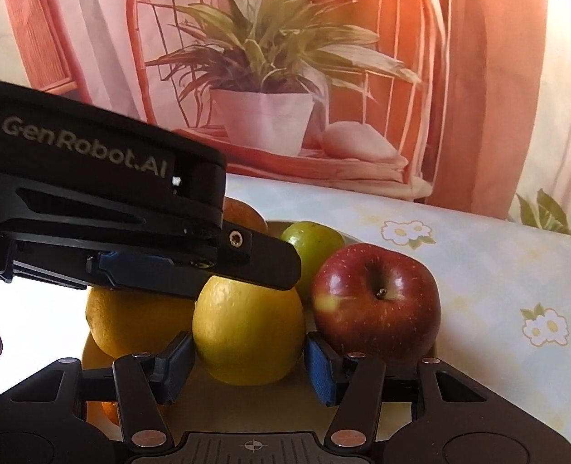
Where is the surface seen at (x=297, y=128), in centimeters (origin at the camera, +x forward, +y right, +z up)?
(40.8, 1.7, 12.9)

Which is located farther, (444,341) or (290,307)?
(444,341)

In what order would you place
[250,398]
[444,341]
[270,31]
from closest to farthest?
[250,398]
[444,341]
[270,31]

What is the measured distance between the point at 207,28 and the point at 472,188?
1.253 ft

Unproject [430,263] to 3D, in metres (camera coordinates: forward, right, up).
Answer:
(0.245, 0.113, -0.023)

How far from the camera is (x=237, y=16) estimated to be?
1.112ft

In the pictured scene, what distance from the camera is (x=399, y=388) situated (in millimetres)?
83

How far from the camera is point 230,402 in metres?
0.168

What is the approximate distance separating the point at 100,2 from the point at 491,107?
0.536 m

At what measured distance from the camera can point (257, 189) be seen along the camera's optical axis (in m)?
0.348

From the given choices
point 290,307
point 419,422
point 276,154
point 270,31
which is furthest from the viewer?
point 276,154

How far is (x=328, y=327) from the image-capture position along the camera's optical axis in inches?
5.96

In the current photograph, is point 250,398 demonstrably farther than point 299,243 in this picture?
No

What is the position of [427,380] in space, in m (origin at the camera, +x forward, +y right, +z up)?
(0.076, 0.038, -0.037)

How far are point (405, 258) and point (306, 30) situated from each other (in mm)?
287

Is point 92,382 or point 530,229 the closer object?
point 92,382

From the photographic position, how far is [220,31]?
0.359 metres

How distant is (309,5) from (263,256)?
0.323 meters

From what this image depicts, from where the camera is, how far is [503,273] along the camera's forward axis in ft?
0.752

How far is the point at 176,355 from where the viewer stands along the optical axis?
101 millimetres

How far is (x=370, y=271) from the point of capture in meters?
0.156

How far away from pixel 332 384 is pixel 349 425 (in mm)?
31
